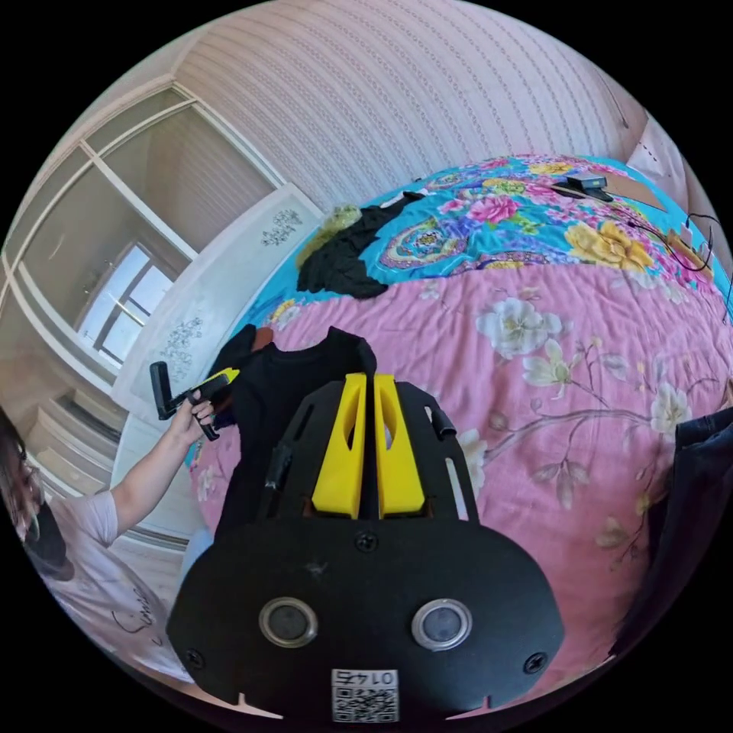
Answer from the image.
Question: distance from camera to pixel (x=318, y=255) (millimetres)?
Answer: I'd estimate 880 millimetres.

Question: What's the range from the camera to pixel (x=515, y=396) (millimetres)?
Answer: Close to 244 millimetres.

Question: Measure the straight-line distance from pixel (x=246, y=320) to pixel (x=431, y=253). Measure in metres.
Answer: The distance is about 1.060 metres.

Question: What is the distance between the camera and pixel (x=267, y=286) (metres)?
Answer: The depth is 1.222 metres.

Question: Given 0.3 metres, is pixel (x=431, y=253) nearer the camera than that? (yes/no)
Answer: no

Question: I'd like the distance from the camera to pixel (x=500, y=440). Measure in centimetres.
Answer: It's about 23.6 centimetres away.

